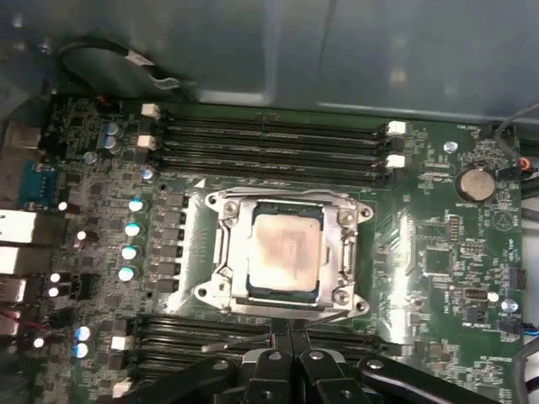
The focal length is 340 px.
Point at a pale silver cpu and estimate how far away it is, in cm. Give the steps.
Pixel: (287, 243)
Endpoints: (215, 249), (356, 257)
Apparent span = sqrt((356 - 215)^2 + (257 - 249)^2) = 141 px
Physical span ≈ 8.3 cm
Depth = focal length * physical span / apparent span = 340 * 8.3 / 141 = 20.0 cm
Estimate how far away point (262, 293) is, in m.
0.196
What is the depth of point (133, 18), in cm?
14.7
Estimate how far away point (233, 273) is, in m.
0.194
